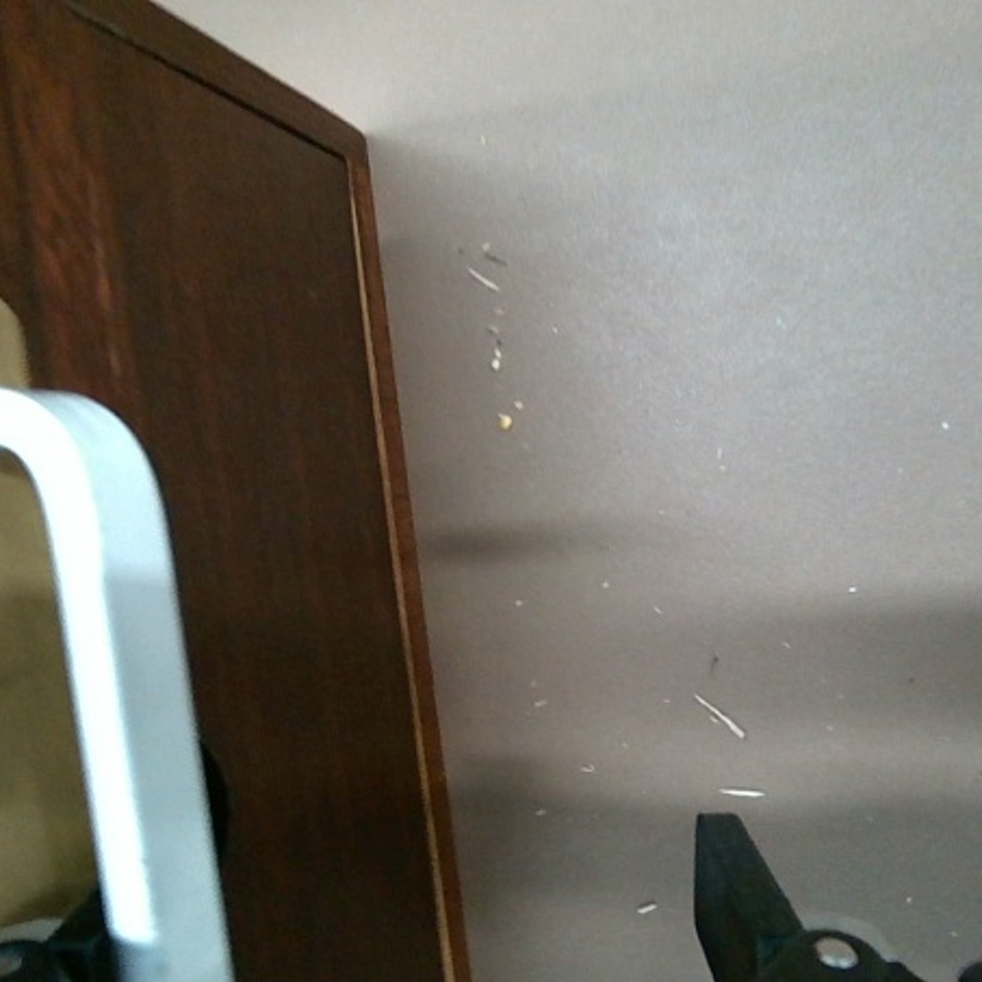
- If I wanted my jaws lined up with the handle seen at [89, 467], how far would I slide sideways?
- Around 43 mm to the left.
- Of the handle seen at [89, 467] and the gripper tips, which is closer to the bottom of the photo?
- The gripper tips are closer to the bottom edge than the handle seen at [89, 467].
